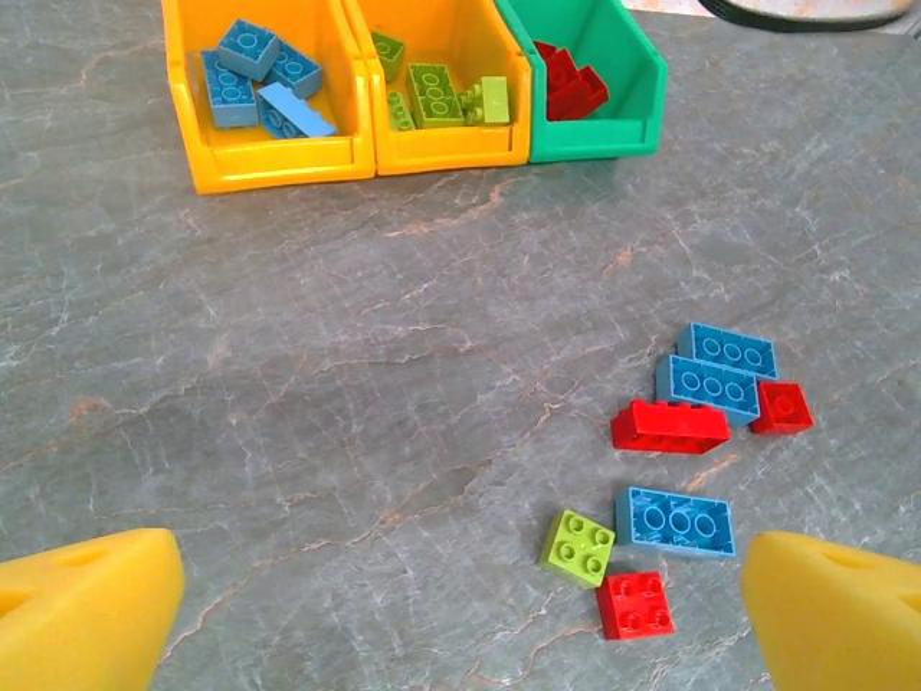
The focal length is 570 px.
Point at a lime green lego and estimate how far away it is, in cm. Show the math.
Location: (577, 547)
Endpoints: (549, 536), (606, 564)
Size in the image = √((606 - 549)² + (564 - 536)²) = 64 px
Actual size ≈ 3.4 cm
Depth = focal length × actual size / size in the image = 570 × 3.4 / 64 = 30.3 cm
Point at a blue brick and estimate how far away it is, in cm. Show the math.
Location: (679, 524)
Endpoints: (614, 514), (731, 532)
Size in the image = √((731 - 614)² + (532 - 514)²) = 118 px
Actual size ≈ 6.9 cm
Depth = focal length × actual size / size in the image = 570 × 6.9 / 118 = 33.3 cm
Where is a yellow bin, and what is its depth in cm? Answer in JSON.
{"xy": [462, 35], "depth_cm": 48.4}
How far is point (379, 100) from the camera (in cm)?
37.9
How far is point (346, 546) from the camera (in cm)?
30.6
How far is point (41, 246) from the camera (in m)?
0.35
